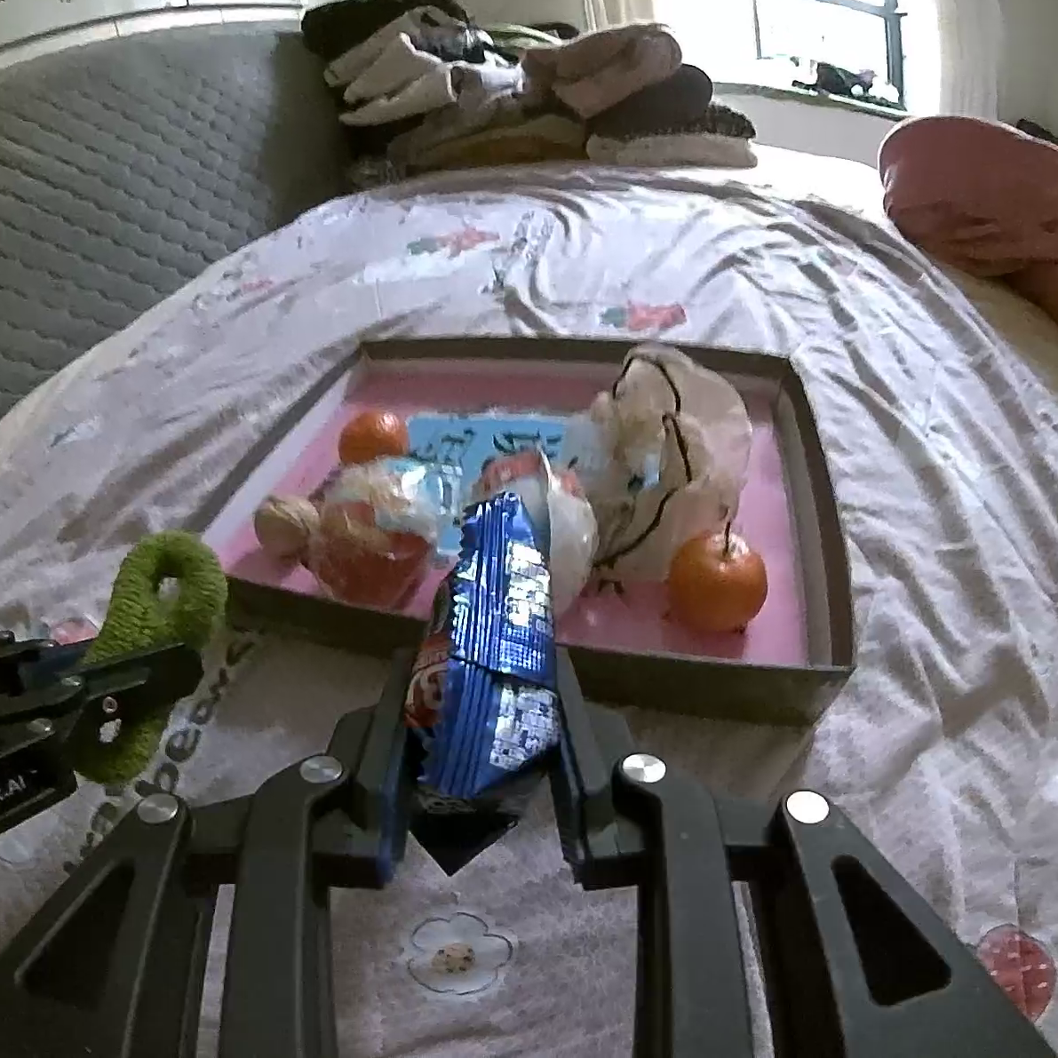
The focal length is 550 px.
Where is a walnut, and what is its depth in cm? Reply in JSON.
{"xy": [286, 526], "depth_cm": 25.1}
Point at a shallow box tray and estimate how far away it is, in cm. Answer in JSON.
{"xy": [819, 517], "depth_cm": 21.3}
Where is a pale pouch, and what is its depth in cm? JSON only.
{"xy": [677, 455], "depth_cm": 21.1}
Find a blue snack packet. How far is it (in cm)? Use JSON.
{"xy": [495, 641], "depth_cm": 9.3}
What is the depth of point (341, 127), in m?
1.083
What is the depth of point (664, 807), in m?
0.066
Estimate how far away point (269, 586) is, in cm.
21.1
